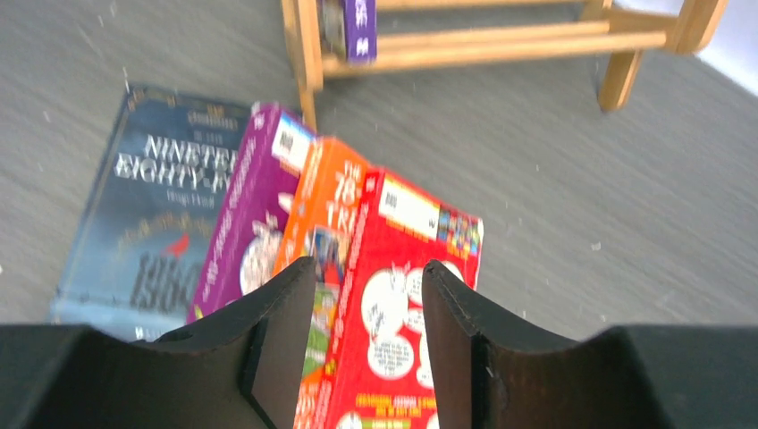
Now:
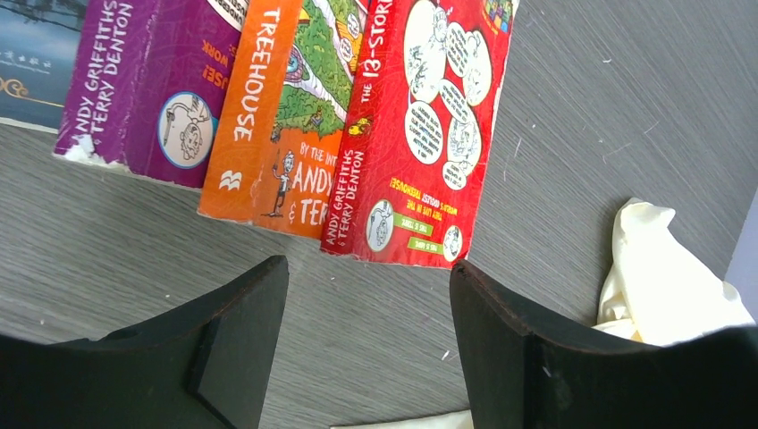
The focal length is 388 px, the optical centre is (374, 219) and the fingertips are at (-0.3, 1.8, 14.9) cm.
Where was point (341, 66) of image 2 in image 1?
[318, 331]
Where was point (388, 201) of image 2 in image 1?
[354, 412]
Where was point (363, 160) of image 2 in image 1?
[331, 390]
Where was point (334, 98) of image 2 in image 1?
[314, 351]
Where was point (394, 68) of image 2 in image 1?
[354, 327]
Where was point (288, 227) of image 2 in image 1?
out of view
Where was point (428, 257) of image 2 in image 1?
out of view
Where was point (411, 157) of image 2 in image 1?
[377, 377]
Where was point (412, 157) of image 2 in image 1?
[378, 376]
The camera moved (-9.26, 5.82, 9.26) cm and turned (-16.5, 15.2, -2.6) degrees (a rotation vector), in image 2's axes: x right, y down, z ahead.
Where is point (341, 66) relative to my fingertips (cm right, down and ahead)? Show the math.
In image 1: (318, 331)
Lens distortion: small
Without the rotation = (318, 331) rotated by (16.5, -15.2, 2.6) degrees = (207, 215)
Parallax in y = 215 - 66 = 149 px
Pixels from centre = 215 - 219 = -4 px
Depth = (focal length · move down - pixels from centre · move ahead) / parallax = (388 · 5.82 - (-4) · 9.26) / 149 = (2258.16 - (-37.04)) / 149 = 2295.2 / 149 = 15.4 cm
Right of the camera = (x - centre x) · depth / focal length = (341 - 374) · 15.4 / 388 = -1.3 cm
Down from the camera = (y - centre y) · depth / focal length = (66 - 219) · 15.4 / 388 = -6.1 cm
Offset = (right, down, depth) - fingertips = (-1.3, -6.1, 15.4) - (-0.3, 1.8, 14.9) = (-1.0, -7.9, 0.5) cm
Between the fingers? no
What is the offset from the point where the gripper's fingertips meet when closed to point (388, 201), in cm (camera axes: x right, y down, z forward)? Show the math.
In image 1: (354, 412)
Lens distortion: small
Without the rotation = (354, 412) rotated by (16.5, -15.2, 2.6) degrees = (247, 289)
Parallax in x = 247 - 388 = -141 px
Pixels from centre = 247 - 374 = -127 px
Depth = (focal length · move right - pixels from centre · move ahead) / parallax = (388 · (-9.26) - (-127) · 9.26) / (-141) = (-3592.88 - (-1176.02)) / (-141) = -2416.86 / (-141) = 17.1 cm
Right of the camera = (x - centre x) · depth / focal length = (388 - 374) · 17.1 / 388 = 0.6 cm
Down from the camera = (y - centre y) · depth / focal length = (201 - 219) · 17.1 / 388 = -0.8 cm
Offset = (right, down, depth) - fingertips = (0.6, -0.8, 17.1) - (-0.3, 1.8, 14.9) = (0.9, -2.6, 2.2) cm
Between the fingers? no
